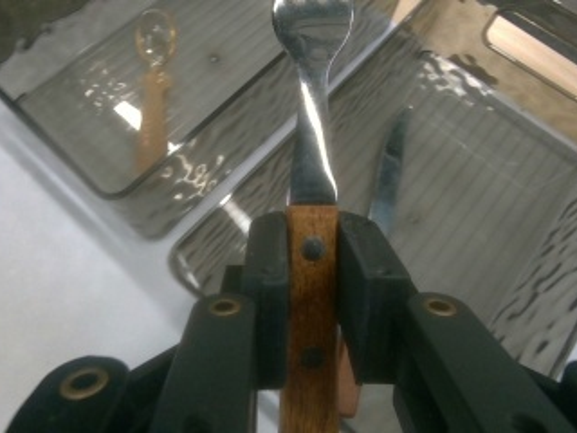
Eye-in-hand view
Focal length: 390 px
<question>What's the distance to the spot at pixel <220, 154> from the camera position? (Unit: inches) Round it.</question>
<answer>Looks like 9 in.</answer>
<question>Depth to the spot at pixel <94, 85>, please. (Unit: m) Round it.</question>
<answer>0.28 m or so.</answer>
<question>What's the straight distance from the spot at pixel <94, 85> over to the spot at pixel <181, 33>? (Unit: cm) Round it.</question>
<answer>Just about 8 cm.</answer>
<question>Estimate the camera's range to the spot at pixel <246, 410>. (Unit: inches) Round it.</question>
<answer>Roughly 2 in from the viewpoint.</answer>
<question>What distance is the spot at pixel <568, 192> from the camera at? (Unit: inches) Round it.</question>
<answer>11 in, roughly.</answer>
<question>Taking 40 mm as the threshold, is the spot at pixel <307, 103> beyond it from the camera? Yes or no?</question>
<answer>Yes.</answer>
